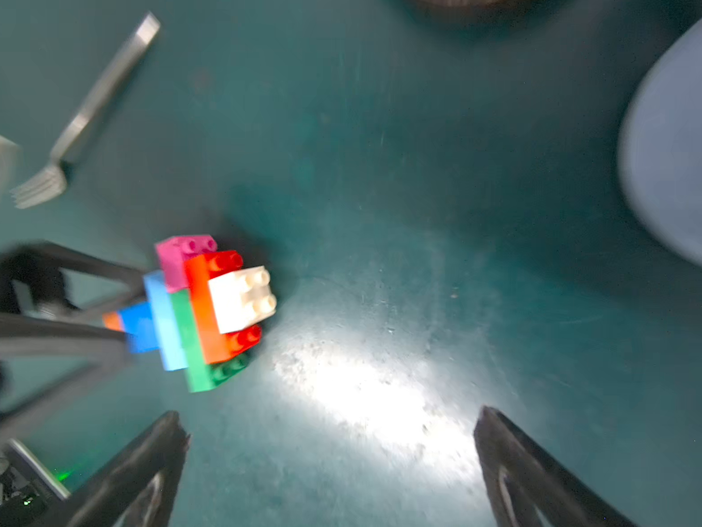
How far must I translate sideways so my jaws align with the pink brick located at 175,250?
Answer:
left 89 millimetres
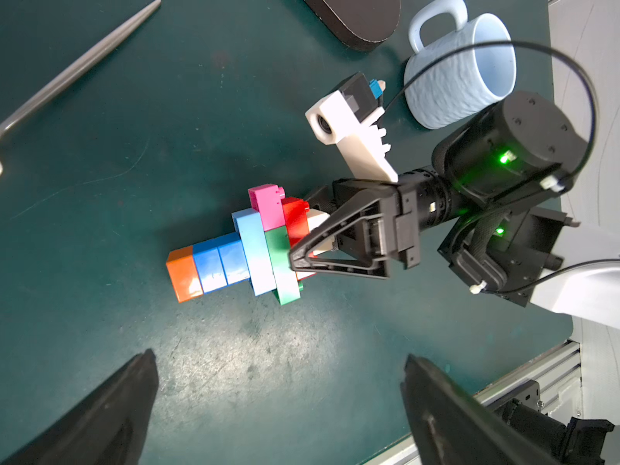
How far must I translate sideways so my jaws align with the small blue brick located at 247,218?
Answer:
left 27 millimetres
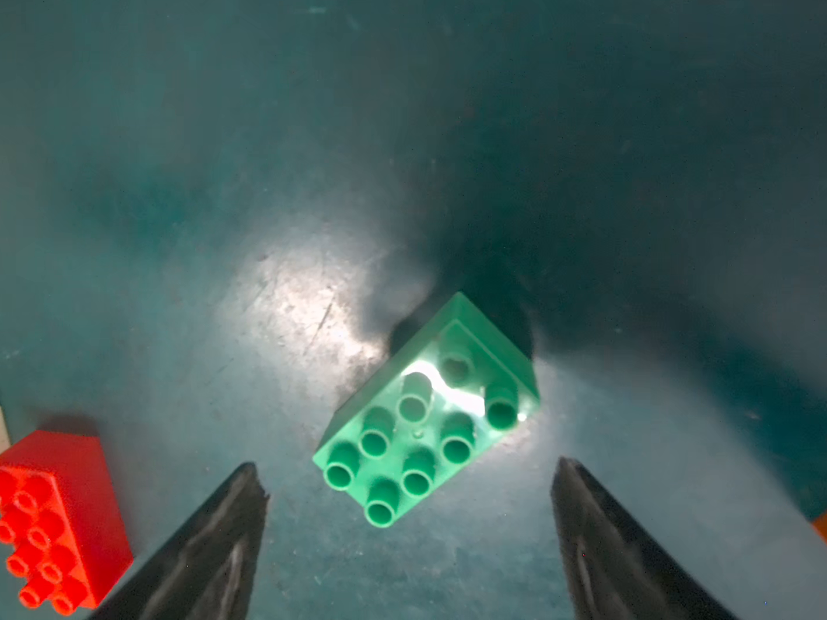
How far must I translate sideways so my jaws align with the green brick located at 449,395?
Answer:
right 13 millimetres
